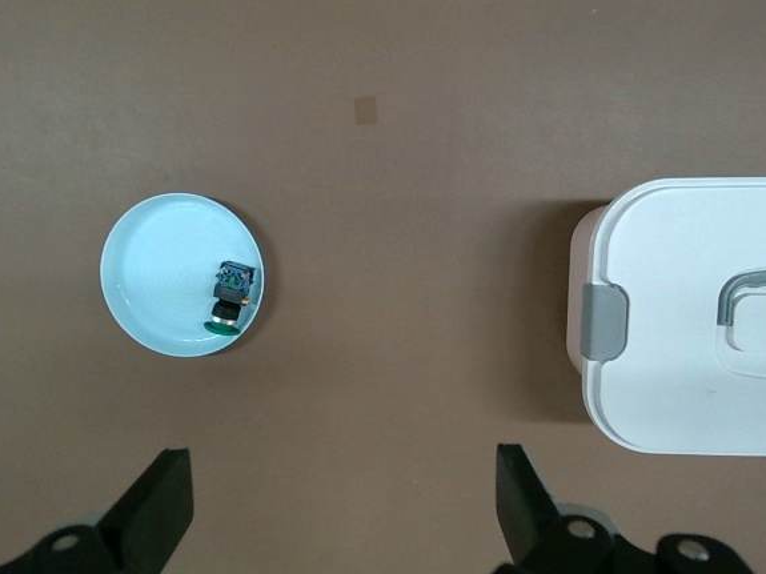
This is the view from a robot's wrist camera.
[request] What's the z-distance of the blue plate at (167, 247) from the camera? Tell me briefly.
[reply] From the lens, the blue plate at (167, 247) is about 23.0 inches away.
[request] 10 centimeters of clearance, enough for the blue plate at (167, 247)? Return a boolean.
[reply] False
